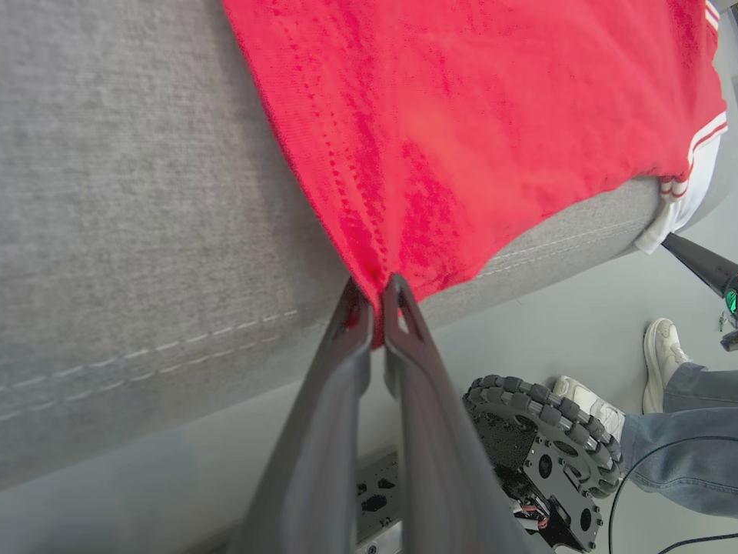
depth of the person located at (x=716, y=430)
Measure in centimeters. Round it.
56cm.
I need to know: is the pale floor located at (x=561, y=339) over 100cm from the camera?
No.
Please identify which of point (x=105, y=401) and point (x=688, y=366) is nearest the camera.
Point (x=105, y=401).
Along the viewing direction, how far away is point (x=185, y=90) (centimeters)? Round it.
7cm.
Which is at less depth: point (x=491, y=345) or point (x=349, y=195)?
Point (x=349, y=195).
So how far away from us is point (x=582, y=494) in this picture (centimeters)? Round it.
42cm.
